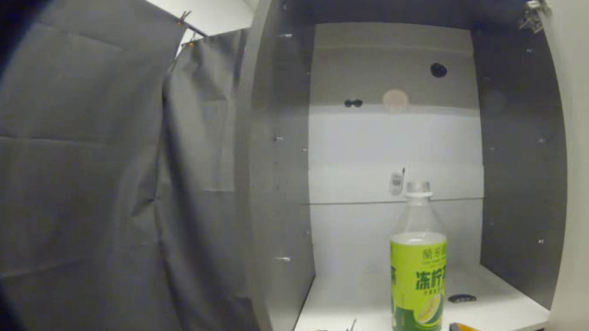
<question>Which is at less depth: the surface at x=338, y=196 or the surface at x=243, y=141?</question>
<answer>the surface at x=243, y=141</answer>
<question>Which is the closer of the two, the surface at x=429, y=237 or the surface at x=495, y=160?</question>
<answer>the surface at x=429, y=237</answer>
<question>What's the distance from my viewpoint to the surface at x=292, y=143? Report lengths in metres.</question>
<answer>~0.422 meters</answer>
